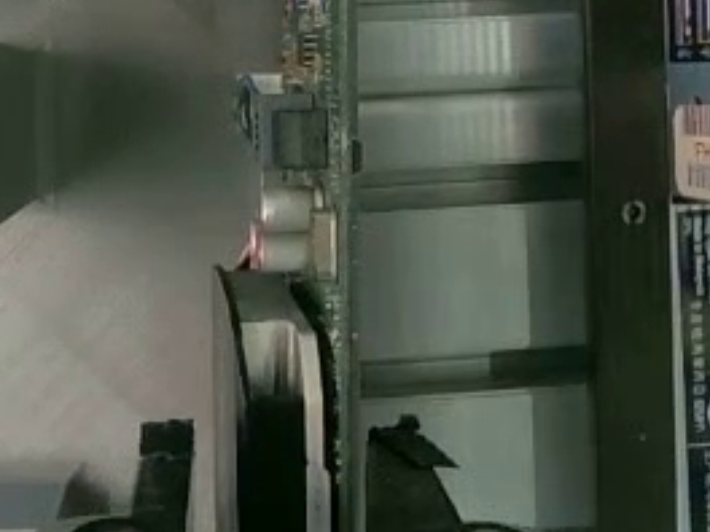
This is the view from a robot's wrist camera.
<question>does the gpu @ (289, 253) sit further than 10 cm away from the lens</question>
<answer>Yes.</answer>
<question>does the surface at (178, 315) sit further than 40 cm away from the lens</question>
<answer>No.</answer>
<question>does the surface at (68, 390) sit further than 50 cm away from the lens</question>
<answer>No.</answer>
